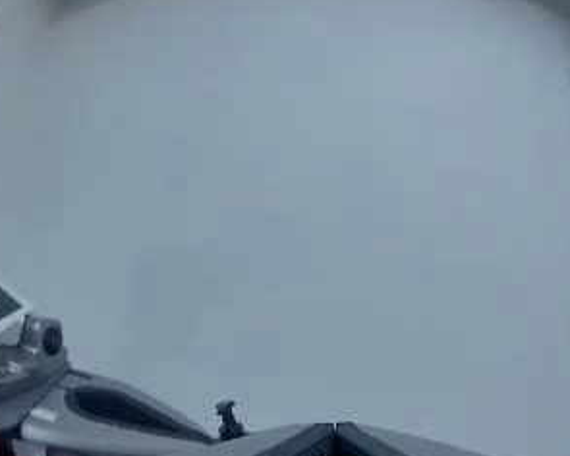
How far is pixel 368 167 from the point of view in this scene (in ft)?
3.155

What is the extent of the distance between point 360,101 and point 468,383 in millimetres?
1080

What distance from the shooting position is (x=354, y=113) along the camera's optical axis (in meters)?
1.010

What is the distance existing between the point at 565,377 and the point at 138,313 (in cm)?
163.3

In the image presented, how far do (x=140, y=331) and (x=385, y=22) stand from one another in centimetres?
151.5

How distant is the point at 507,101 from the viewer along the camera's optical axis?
1.009 m

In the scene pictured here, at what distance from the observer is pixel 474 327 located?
32.25 inches

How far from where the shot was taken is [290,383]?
0.824m

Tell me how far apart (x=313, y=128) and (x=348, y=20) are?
569 mm

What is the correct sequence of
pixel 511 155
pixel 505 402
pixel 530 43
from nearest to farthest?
pixel 505 402, pixel 511 155, pixel 530 43

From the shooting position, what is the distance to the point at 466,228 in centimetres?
89.6

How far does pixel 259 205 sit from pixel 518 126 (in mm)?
1100

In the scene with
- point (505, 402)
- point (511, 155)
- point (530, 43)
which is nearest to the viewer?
point (505, 402)

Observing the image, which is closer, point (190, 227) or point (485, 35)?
point (190, 227)

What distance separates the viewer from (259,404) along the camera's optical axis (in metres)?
0.814

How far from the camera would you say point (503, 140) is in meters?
0.967

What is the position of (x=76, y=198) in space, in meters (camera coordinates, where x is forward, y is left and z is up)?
(1.010, 0.768, 0.131)

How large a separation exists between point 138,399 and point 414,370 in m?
0.887

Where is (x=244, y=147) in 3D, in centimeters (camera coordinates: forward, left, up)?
(100.1, 13.8, 27.0)

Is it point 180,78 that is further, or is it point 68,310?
point 180,78

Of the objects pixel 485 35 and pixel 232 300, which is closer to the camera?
pixel 232 300

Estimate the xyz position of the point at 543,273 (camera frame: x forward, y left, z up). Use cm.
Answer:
(83.9, -97.8, -13.8)

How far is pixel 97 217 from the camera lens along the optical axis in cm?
98.6
